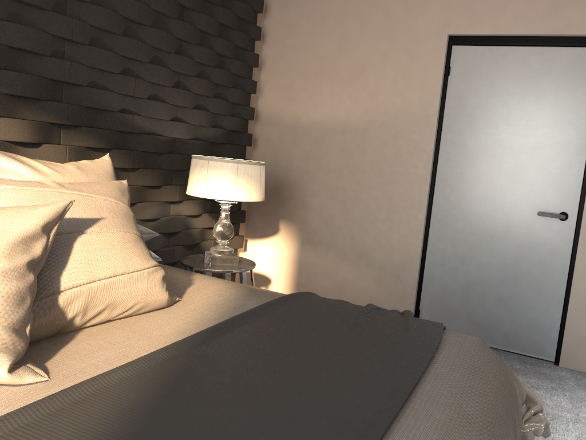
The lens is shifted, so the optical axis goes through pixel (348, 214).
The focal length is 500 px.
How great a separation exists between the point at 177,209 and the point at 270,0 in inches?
72.5

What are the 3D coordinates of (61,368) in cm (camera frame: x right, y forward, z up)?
(-67, 118, -36)

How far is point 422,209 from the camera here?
3.56m

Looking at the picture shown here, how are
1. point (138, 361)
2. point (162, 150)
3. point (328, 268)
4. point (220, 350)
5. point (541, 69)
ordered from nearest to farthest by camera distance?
point (138, 361), point (220, 350), point (162, 150), point (541, 69), point (328, 268)

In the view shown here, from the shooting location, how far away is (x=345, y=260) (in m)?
3.81

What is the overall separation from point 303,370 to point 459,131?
101 inches

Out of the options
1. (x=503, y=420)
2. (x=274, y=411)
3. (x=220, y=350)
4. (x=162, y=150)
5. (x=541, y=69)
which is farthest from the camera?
(x=541, y=69)

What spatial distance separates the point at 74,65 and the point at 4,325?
5.65 feet

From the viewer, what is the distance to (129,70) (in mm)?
2757

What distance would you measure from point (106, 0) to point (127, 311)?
181 cm

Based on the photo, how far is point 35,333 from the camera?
50.3 inches

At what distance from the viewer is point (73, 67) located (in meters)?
2.40

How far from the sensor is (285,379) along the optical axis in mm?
1218

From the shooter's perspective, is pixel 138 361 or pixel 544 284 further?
pixel 544 284

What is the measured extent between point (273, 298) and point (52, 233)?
0.86 m

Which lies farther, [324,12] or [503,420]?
[324,12]

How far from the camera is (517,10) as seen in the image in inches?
128

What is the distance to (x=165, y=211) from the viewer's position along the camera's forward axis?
10.4ft

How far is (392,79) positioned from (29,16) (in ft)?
7.23

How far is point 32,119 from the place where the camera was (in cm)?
228

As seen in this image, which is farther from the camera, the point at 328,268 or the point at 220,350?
the point at 328,268

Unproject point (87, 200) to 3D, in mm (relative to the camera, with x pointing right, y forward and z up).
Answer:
(-791, 1528, 43)

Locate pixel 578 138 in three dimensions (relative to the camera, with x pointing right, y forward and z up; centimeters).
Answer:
(146, 319, 48)
